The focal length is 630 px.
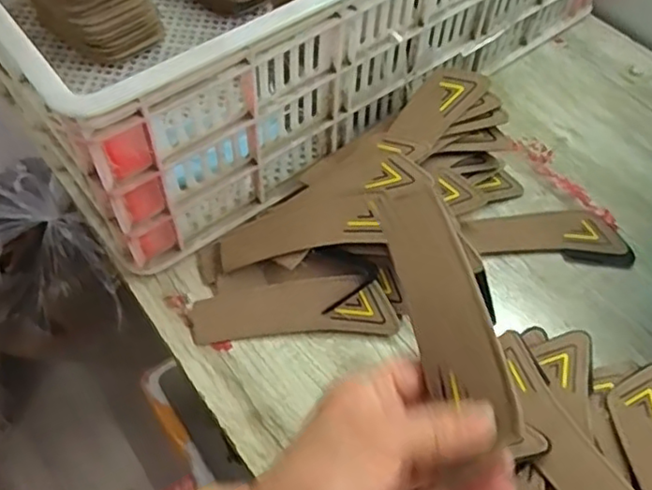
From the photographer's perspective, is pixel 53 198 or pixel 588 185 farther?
pixel 53 198

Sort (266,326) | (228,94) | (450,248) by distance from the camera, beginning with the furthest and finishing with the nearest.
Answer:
(266,326) → (228,94) → (450,248)

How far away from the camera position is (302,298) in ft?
1.603

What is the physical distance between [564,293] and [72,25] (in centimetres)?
52.2

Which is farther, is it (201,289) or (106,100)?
(201,289)

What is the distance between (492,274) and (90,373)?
78.6cm

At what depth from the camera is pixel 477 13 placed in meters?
0.583

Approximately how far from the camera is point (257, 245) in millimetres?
504

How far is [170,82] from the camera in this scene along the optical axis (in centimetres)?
38.0

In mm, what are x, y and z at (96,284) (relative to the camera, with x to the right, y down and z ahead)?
(-322, 55, 884)

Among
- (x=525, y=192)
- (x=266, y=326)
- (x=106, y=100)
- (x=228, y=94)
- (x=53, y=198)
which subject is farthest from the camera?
(x=53, y=198)

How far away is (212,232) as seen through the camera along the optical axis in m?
0.528

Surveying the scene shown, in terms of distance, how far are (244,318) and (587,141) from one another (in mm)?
381

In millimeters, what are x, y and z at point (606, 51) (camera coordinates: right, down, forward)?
(318, -220, 714)

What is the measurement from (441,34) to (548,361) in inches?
11.93

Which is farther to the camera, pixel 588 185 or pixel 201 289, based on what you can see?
pixel 588 185

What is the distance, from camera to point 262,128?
0.495 m

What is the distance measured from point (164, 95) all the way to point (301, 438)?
8.80 inches

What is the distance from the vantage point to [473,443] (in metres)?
0.291

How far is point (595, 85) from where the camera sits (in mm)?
672

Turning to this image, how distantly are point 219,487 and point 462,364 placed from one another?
128 millimetres

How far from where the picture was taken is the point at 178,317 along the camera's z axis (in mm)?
493

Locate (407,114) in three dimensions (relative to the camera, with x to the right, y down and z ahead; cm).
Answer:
(7.0, -11.1, 53.7)
